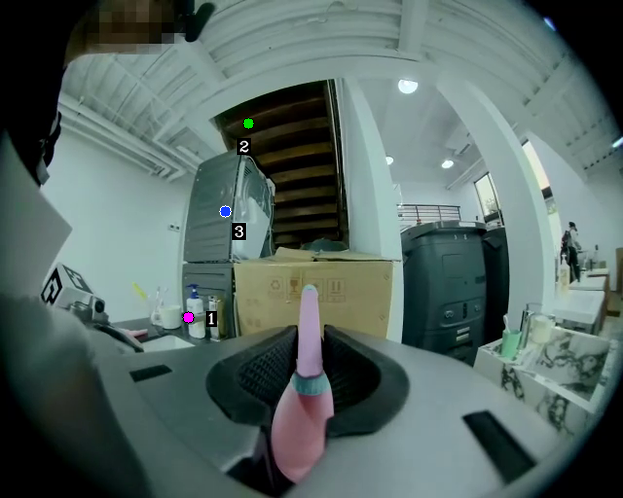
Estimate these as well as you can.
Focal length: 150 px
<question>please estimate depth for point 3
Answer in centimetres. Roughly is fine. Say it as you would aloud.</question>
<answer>eighty-three centimetres</answer>
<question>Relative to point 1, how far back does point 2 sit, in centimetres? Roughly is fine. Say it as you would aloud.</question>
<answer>eighty-nine centimetres</answer>
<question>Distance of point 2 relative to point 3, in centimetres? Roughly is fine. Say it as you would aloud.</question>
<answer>one hundred twenty-two centimetres</answer>
